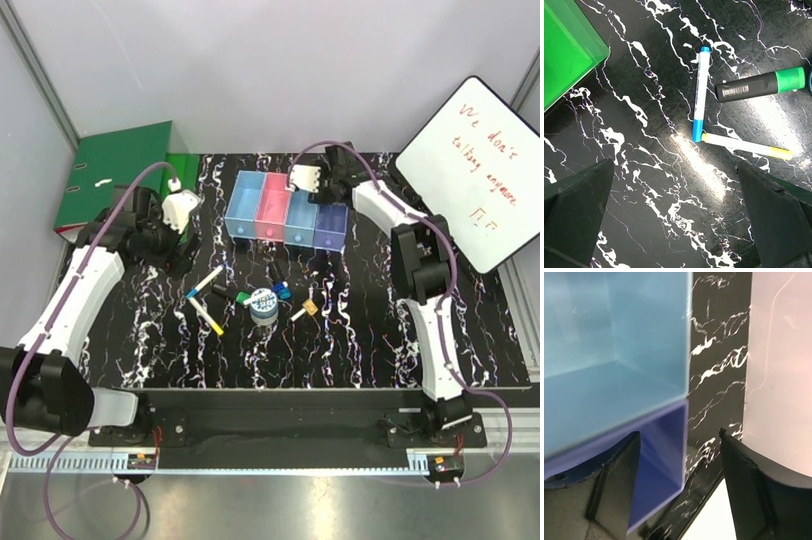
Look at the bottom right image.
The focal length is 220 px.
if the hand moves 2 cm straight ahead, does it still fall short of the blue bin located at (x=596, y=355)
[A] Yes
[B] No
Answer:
A
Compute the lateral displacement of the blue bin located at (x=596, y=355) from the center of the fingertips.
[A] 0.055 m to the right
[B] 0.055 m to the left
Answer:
B
